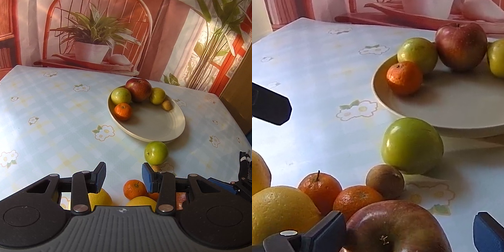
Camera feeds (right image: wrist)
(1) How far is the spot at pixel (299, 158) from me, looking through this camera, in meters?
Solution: 0.304 metres
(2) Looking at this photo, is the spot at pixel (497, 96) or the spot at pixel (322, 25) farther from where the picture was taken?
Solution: The spot at pixel (322, 25)
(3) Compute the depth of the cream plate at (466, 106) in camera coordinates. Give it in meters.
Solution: 0.322 metres
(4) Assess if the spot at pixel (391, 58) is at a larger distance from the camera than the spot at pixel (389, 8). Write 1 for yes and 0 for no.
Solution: 0
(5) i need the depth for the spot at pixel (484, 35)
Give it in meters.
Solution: 0.349 metres
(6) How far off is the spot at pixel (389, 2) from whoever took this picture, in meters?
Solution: 0.680 metres
